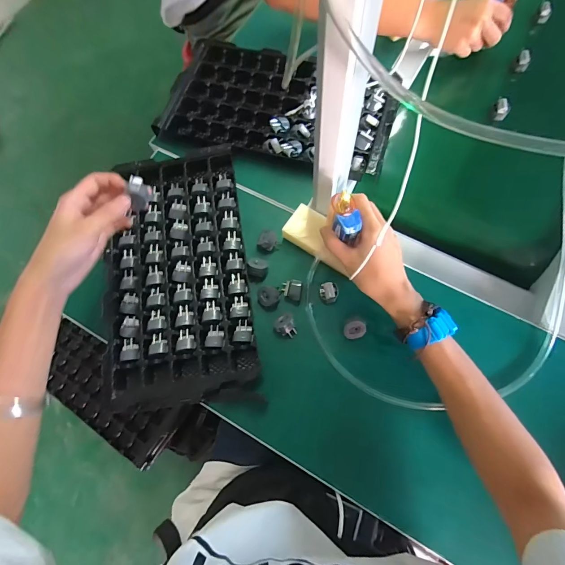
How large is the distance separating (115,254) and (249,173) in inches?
9.80

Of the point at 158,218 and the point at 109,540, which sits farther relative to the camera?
the point at 109,540

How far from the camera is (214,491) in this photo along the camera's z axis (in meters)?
0.480

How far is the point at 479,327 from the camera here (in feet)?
1.464

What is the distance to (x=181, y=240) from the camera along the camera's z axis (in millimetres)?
486

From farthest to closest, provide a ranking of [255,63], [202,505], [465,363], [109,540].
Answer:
[109,540] → [255,63] → [202,505] → [465,363]

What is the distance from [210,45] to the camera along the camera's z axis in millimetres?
579

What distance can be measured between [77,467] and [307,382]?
1119 millimetres

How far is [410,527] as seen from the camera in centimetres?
37.0

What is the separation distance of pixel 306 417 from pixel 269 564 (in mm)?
177

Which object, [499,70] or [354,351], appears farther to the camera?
[499,70]

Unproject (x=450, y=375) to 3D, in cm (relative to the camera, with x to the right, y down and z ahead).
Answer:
(17.7, 9.8, 35.3)

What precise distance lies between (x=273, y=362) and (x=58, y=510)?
1138mm

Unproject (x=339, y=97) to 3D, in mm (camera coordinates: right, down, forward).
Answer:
(49, -161, 292)

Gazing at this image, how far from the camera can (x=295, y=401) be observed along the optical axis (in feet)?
1.425

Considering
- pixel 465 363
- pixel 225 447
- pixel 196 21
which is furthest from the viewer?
pixel 196 21

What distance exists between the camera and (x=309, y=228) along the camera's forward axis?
1.533 ft

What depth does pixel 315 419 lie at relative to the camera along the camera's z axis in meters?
0.429

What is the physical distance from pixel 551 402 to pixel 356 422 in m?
0.278

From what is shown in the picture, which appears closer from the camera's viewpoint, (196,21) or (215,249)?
(215,249)

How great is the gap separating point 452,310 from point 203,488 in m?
0.446

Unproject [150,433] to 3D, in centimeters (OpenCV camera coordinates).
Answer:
(-27.1, 30.9, 68.8)

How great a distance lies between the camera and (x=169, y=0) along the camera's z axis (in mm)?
758
